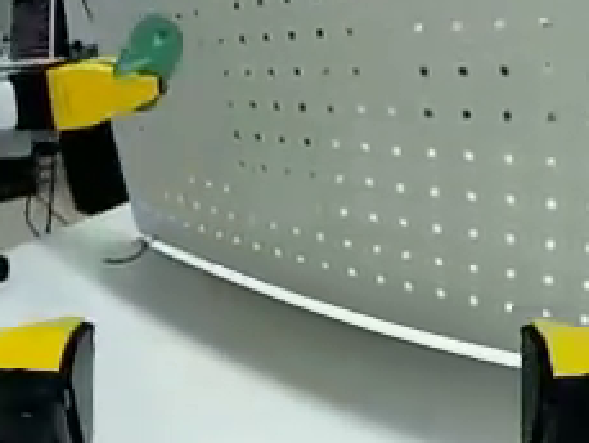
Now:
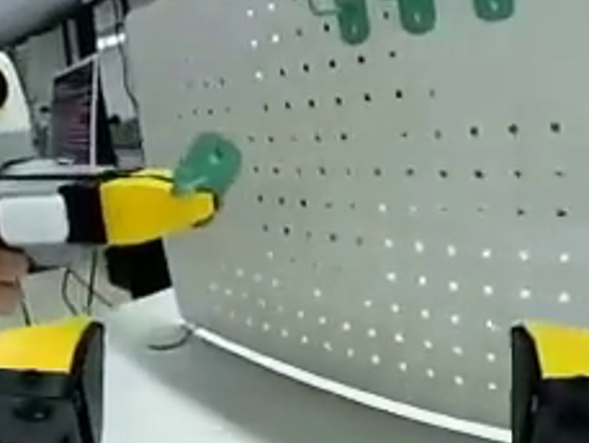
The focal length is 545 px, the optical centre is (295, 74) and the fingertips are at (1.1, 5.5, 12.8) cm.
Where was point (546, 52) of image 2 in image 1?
out of view
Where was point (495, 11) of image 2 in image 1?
out of view
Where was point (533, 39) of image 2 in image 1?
out of view
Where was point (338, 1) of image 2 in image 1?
out of view
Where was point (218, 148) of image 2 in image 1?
[162, 29]
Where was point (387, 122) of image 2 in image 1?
[335, 20]
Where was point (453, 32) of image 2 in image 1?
out of view
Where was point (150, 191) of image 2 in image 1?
[96, 75]
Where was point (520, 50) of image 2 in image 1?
out of view
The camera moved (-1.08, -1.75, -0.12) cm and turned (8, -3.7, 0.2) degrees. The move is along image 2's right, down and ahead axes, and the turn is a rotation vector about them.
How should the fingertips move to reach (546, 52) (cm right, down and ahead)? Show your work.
Same point in image 1: out of view, so can't triangulate
Estimated depth: about 27.4 cm
Right of the camera: about 13.6 cm
Down from the camera: about -1.2 cm
Offset = (right, down, depth) - fingertips = (13.6, -1.2, 27.4) - (1.1, 5.5, 12.8) = (12.5, -6.7, 14.6) cm
Between the fingers? no
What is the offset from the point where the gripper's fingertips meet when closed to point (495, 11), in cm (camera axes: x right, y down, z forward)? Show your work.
Same point in image 1: out of view, so can't triangulate
Estimated depth: about 29.3 cm
Right of the camera: about 11.3 cm
Down from the camera: about -3.6 cm
Offset = (right, down, depth) - fingertips = (11.3, -3.6, 29.3) - (1.1, 5.5, 12.8) = (10.2, -9.1, 16.5) cm
Between the fingers? no
